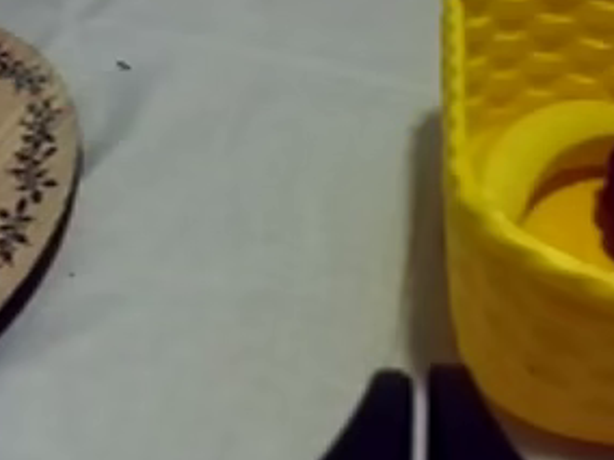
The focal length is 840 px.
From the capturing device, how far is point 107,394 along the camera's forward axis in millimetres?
311

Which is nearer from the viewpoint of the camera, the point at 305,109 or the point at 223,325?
the point at 223,325

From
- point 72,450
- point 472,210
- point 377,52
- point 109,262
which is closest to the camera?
point 472,210

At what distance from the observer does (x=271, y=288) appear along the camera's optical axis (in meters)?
0.354

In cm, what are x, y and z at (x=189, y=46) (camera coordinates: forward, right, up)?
(47.2, -6.9, 10.4)

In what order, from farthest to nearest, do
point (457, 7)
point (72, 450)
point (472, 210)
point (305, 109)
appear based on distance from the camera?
point (305, 109), point (457, 7), point (72, 450), point (472, 210)

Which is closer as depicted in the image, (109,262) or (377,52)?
(109,262)

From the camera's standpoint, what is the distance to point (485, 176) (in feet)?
1.217

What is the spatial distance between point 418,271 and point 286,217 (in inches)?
2.56

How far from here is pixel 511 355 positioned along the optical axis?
0.276 meters

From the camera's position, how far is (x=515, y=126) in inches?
15.15

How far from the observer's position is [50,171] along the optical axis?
1.227 ft

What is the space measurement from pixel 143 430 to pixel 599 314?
0.553 ft

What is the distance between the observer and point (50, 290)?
34.4cm

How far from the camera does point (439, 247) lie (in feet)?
1.235

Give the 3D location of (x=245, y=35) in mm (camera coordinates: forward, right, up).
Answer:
(482, -37, 113)

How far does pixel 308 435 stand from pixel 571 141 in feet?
0.623

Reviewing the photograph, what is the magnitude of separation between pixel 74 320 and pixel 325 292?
0.347 ft

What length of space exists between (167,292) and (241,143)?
0.100 metres

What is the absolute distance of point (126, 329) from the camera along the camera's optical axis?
33.3 cm

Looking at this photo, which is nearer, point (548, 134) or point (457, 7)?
point (457, 7)

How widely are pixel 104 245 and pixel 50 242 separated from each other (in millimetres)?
25

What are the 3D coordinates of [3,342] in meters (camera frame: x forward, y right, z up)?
(0.323, -0.124, -0.045)
